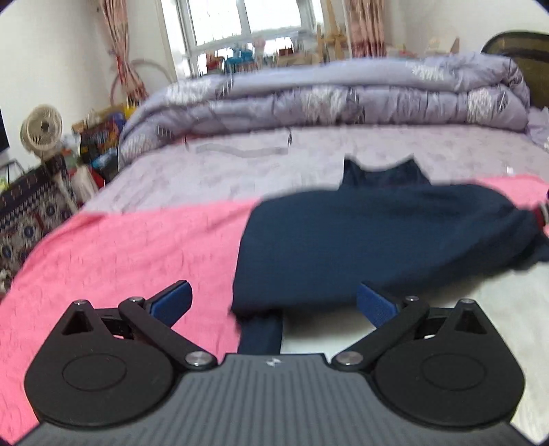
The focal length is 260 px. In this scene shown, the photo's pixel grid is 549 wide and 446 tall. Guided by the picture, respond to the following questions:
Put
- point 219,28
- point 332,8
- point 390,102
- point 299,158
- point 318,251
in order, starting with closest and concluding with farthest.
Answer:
point 318,251
point 299,158
point 390,102
point 332,8
point 219,28

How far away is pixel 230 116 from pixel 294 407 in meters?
0.90

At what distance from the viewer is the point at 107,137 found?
154.6cm

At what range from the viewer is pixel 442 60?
76.4 centimetres

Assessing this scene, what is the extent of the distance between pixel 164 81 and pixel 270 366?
8.367ft

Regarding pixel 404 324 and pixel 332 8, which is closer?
pixel 404 324

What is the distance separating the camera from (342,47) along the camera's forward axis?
178.3 cm

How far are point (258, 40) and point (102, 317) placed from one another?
3069 mm

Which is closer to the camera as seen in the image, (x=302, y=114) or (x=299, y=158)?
(x=299, y=158)

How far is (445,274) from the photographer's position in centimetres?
21.2

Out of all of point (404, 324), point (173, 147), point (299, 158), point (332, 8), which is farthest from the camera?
point (332, 8)

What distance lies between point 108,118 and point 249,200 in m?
1.77

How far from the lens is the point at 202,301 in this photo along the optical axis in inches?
10.21

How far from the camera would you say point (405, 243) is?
254 mm

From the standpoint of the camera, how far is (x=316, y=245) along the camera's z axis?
0.27 meters

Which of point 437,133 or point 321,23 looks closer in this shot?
point 437,133

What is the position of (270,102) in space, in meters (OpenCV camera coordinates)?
(-0.015, -0.405, 0.792)

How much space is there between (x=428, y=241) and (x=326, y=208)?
0.13 m

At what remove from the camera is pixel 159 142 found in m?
0.89

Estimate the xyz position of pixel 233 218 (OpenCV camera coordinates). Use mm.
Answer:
(-66, -8, 400)

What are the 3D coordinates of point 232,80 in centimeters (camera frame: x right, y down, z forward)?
(-15.3, -50.7, 80.2)

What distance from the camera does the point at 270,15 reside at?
7.274ft

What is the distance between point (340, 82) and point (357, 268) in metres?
0.73
